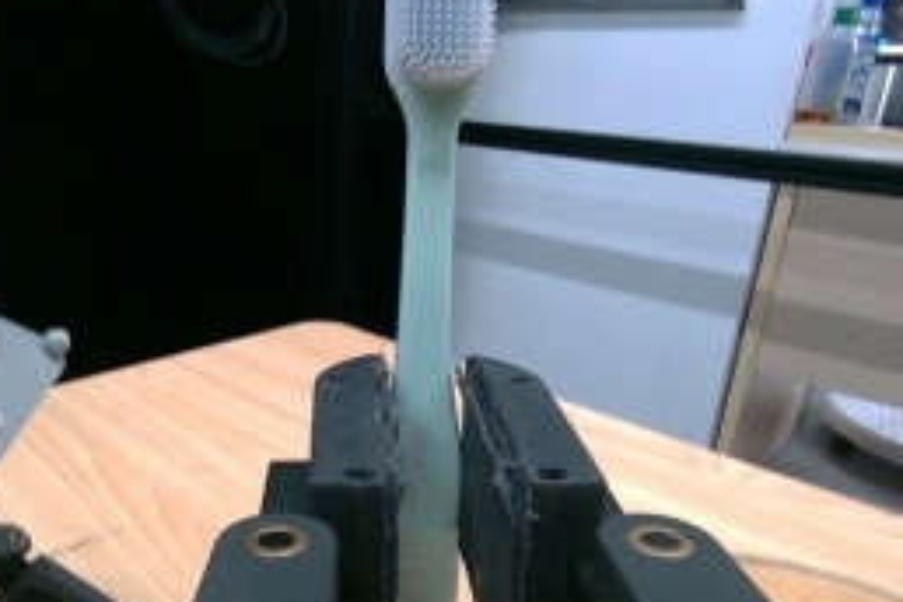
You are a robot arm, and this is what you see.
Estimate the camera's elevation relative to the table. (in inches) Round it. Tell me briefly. It's 7 inches up.
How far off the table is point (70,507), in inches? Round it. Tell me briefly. It's 0 inches up.
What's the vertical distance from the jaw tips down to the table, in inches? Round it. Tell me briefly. The drop is 5 inches.
